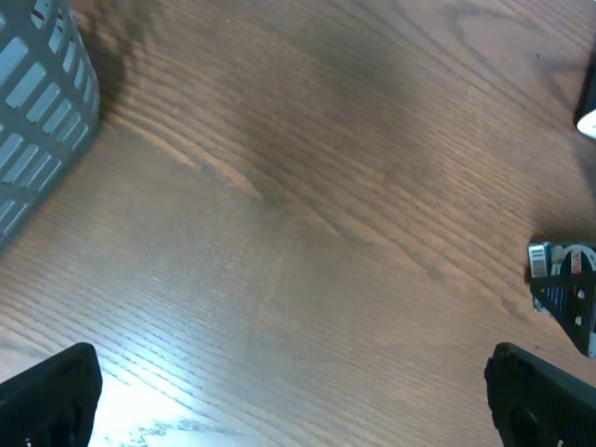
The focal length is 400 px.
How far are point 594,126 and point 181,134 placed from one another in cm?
39.5

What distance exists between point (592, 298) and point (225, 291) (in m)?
0.280

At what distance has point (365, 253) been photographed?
0.360m

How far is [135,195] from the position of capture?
0.333m

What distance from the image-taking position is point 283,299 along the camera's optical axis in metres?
0.343

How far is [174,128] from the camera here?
1.130ft

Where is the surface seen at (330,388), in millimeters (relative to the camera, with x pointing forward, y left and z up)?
(342, -28, -140)

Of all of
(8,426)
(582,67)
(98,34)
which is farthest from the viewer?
(582,67)

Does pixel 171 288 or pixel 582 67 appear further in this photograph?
pixel 582 67

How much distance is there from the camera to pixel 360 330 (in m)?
0.352

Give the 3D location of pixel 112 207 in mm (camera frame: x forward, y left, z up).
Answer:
(328, 153, 13)

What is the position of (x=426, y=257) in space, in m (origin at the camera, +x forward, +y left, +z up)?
(0.369, -0.117, -0.031)

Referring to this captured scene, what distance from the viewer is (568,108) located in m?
0.413

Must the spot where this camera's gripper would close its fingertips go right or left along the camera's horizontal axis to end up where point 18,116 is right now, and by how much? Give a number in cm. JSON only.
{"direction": "left", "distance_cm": 13.8}

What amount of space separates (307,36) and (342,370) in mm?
303

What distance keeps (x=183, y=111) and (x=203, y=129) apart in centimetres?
2.4

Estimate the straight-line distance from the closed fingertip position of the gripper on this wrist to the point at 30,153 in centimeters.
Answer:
21.8

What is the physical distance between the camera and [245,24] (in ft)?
1.201

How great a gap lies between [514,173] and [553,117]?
76mm

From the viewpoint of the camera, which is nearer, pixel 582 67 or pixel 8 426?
pixel 8 426

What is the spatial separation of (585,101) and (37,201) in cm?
51.8

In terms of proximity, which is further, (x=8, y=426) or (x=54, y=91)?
(x=54, y=91)

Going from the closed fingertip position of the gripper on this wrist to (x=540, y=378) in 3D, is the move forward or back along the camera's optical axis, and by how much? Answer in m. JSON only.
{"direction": "back", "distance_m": 0.019}

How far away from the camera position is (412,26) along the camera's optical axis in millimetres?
394

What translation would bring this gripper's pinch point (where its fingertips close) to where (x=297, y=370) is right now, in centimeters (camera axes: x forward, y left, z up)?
(24.4, -0.2, -9.0)

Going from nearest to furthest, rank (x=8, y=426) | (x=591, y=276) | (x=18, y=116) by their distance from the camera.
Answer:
1. (x=8, y=426)
2. (x=18, y=116)
3. (x=591, y=276)

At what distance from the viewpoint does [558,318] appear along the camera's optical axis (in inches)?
13.31
